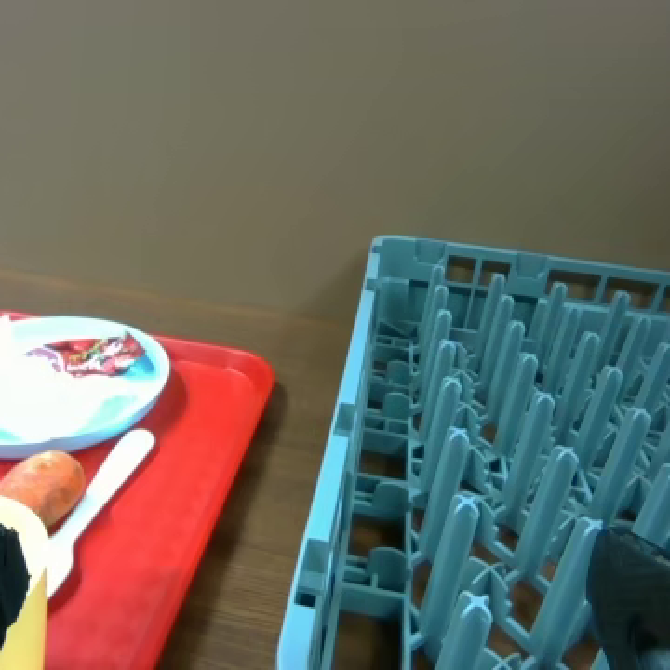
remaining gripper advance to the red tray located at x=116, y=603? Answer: Roughly 14.3 centimetres ahead of the tips.
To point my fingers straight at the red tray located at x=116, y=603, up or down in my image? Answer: The answer is down.
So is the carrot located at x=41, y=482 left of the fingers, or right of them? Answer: Looks like left.
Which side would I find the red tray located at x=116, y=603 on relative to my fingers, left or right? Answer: My answer: left.
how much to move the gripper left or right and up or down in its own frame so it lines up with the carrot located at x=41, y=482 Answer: It's 14.0 centimetres left and 13.4 centimetres down.
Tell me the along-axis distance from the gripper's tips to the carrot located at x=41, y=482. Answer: Still 18.5 centimetres.
